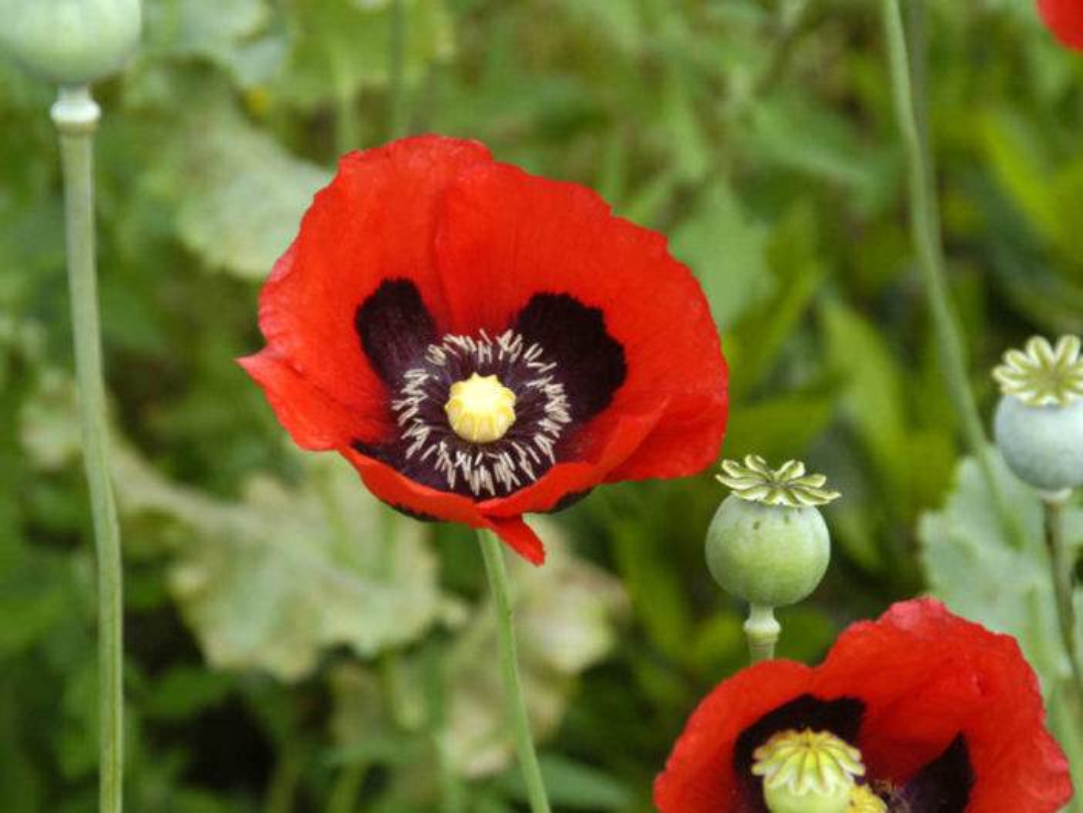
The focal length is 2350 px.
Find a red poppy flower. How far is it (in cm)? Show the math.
Position in the image: (485, 312)
Endpoints: (272, 275), (725, 414)
Size in pixels = √((725 − 272)² + (414 − 275)²) = 474 px
Physical size ≈ 9.3 cm
Depth = focal length × physical size ÷ size in pixels = 2350 × 9.3 ÷ 474 = 46.1 cm
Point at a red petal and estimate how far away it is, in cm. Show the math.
Position in the image: (597, 272)
Endpoints: (458, 179), (724, 423)
Size in pixels = √((724 − 458)² + (423 − 179)²) = 361 px
Physical size ≈ 7.0 cm
Depth = focal length × physical size ÷ size in pixels = 2350 × 7.0 ÷ 361 = 45.6 cm
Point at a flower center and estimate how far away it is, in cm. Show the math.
Position in the image: (480, 415)
Endpoints: (397, 448), (562, 383)
Size in pixels = √((562 − 397)² + (448 − 383)²) = 177 px
Physical size ≈ 3.6 cm
Depth = focal length × physical size ÷ size in pixels = 2350 × 3.6 ÷ 177 = 47.8 cm
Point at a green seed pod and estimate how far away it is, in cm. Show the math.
Position in the image: (769, 533)
Endpoints: (764, 605), (765, 463)
Size in pixels = √((765 − 764)² + (605 − 463)²) = 142 px
Physical size ≈ 2.5 cm
Depth = focal length × physical size ÷ size in pixels = 2350 × 2.5 ÷ 142 = 41.4 cm
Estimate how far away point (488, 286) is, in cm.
47.9
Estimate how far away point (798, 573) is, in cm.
41.3
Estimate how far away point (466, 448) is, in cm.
48.1
